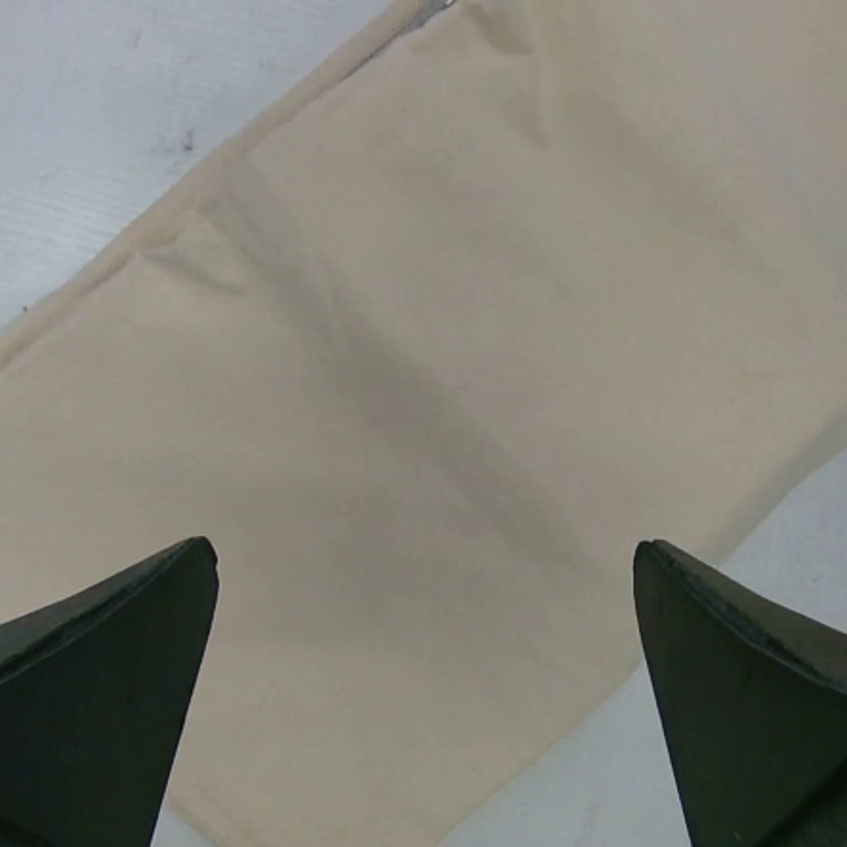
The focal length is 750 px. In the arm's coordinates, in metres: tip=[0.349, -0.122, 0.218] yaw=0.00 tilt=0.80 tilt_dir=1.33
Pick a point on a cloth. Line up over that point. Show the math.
Cloth: at (556, 277)
Spot straight below the gripper: (344, 455)
Error right in the picture ~ 0.087 m
Error up in the picture ~ 0.078 m
Picture right, in the arm's axes = (cos(yaw), sin(yaw)) = (cos(0.00), sin(0.00)) = (1.000, 0.000)
Picture up, in the arm's axes = (-sin(yaw), cos(yaw)) = (0.000, 1.000)
Move = error right * picture right + error up * picture up = 0.087 * (1.000, 0.000) + 0.078 * (0.000, 1.000) = (0.087, 0.078) m
Goal = tip + move = (0.349, -0.122) + (0.087, 0.078) = (0.436, -0.044) m
Length of the move = sqrt(0.087**2 + 0.078**2) = 0.117 m
Lined up already (within 0.02 m)? 0.117 >= 0.02, so no
